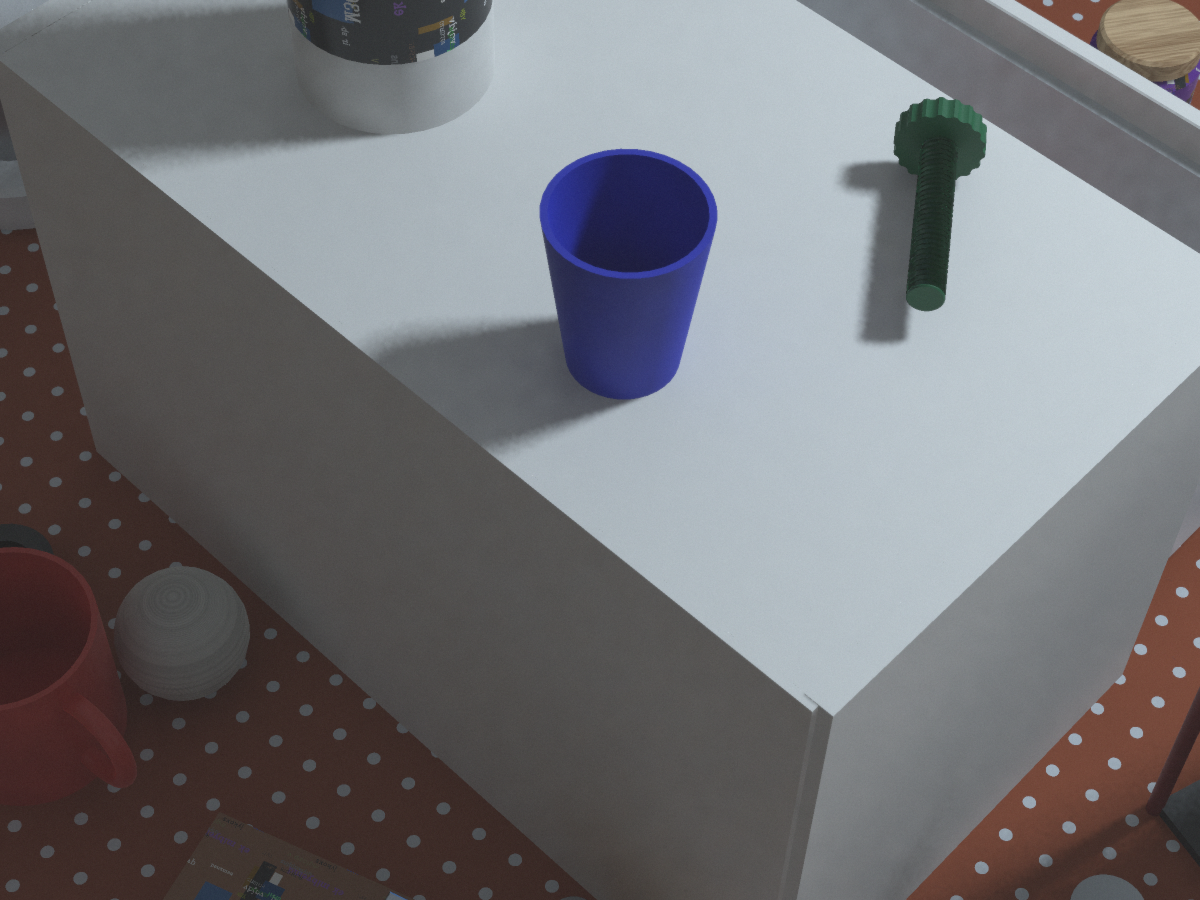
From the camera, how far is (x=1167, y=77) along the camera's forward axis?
1.268m

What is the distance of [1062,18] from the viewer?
1.428 m

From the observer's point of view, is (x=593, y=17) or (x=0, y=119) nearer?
(x=593, y=17)

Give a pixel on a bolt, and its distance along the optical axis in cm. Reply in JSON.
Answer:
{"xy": [937, 161], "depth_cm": 89.9}

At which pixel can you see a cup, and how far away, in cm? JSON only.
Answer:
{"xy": [626, 233], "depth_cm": 84.8}

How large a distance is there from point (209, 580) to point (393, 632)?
0.360 feet

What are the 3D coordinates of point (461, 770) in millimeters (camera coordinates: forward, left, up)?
(1074, 68, -157)

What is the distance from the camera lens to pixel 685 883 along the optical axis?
3.116 ft

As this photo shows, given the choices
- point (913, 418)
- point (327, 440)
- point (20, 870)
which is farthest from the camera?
point (20, 870)

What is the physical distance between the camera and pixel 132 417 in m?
1.121

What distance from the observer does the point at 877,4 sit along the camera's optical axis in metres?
1.287

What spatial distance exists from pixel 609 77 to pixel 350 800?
14.78 inches

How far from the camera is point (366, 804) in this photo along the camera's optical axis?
3.516 ft

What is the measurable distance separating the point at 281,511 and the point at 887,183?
329mm

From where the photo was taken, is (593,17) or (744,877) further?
(593,17)

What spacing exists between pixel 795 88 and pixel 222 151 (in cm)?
25.1

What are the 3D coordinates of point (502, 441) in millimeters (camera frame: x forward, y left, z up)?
(840, 37, 3)

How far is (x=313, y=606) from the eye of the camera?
1090mm

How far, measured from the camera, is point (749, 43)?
978 mm
